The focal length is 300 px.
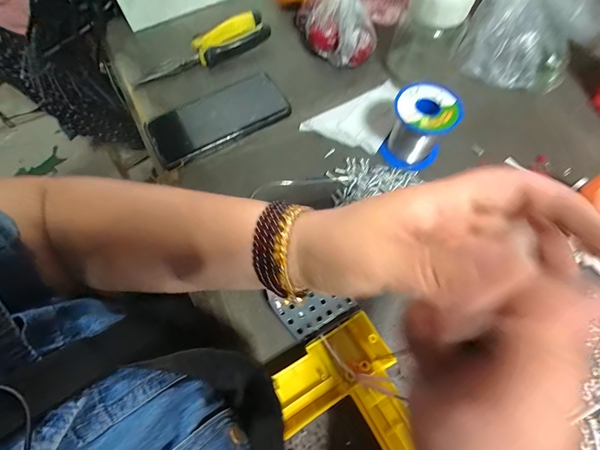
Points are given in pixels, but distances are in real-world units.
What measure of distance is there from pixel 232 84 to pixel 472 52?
30.7 cm

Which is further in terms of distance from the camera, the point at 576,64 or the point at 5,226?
the point at 576,64

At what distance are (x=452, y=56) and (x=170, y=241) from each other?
389 mm

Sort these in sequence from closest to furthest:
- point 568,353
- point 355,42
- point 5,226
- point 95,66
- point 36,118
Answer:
point 568,353, point 5,226, point 355,42, point 95,66, point 36,118

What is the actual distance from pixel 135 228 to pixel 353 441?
0.24 m

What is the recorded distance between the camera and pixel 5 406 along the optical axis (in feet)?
0.42

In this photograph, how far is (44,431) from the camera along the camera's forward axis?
13.0 cm

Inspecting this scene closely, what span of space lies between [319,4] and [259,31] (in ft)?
0.28

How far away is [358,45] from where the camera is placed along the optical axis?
0.37m

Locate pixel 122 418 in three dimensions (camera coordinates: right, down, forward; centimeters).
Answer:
(-9.4, 10.3, 15.7)

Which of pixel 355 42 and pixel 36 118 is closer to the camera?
pixel 355 42

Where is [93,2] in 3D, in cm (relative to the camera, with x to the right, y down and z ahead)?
(-27.8, -29.9, 39.6)

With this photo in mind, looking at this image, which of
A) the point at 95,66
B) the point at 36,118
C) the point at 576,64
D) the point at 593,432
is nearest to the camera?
the point at 593,432

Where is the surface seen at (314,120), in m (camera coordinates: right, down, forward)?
(0.017, -0.126, 0.360)

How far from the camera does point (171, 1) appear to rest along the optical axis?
45.0 cm

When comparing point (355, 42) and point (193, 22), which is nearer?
point (355, 42)

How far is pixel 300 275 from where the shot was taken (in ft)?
0.53

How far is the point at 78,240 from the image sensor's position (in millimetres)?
206

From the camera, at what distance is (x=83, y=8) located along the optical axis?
0.40 metres

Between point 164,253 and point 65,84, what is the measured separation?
568 mm

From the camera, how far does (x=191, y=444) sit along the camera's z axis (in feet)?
0.54

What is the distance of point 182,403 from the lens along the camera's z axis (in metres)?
0.18

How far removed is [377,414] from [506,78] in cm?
41.5
